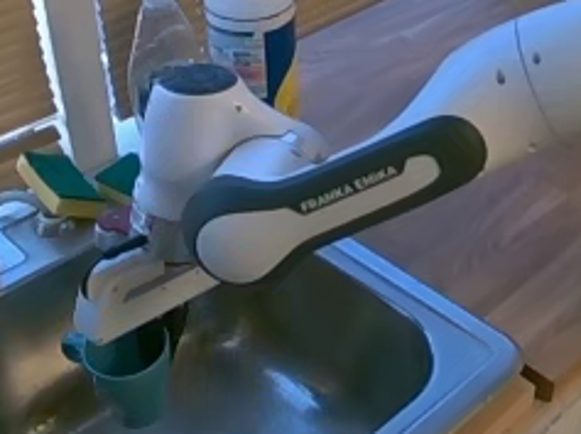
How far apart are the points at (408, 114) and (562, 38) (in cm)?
13.1
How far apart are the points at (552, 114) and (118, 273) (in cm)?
41.4
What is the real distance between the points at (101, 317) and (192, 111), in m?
0.213
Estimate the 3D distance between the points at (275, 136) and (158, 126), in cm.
10.3
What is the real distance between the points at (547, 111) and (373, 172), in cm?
14.1
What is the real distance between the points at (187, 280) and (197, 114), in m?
0.210
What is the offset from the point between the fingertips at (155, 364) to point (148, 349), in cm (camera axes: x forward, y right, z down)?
-2.1, -0.4, -2.1
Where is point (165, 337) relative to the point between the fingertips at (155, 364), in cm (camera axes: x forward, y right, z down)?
-3.0, 1.5, -3.6
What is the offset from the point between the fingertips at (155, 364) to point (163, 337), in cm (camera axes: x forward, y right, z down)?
-3.4, 1.3, -3.7
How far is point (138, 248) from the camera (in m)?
0.917
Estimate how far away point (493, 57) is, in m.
0.764
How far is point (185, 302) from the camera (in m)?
1.000
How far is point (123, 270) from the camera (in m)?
0.896
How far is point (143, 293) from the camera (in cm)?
92.8
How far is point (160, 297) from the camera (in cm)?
95.1
